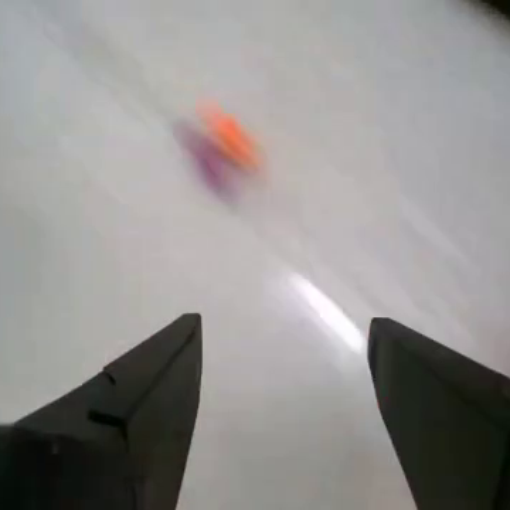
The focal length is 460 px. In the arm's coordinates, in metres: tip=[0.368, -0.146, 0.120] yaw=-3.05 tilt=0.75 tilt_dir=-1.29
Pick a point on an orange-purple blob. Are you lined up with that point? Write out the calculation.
Orange-purple blob: at (221, 142)
Where the gripper would land if lowered straight down: (311, 379)
Gap right in the picture ≈ -0.041 m
Gap up in the picture ≈ 0.121 m
Picture right, in the arm's axes = (cos(yaw), sin(yaw)) = (cos(-3.05), sin(-3.05)) = (-0.996, -0.091)
Picture up, in the arm's axes = (-sin(yaw), cos(yaw)) = (0.091, -0.996)
Move = gap right × picture right + gap up × picture up = -0.041 × (-0.996, -0.091) + 0.121 × (0.091, -0.996) = (0.052, -0.117) m
Target = tip + move = (0.368, -0.146) + (0.052, -0.117) = (0.420, -0.263) m
Length of the move = √(0.052² + (-0.117)²) = 0.128 m
Lined up (within 0.02 m)? 0.128 ≥ 0.02, so no
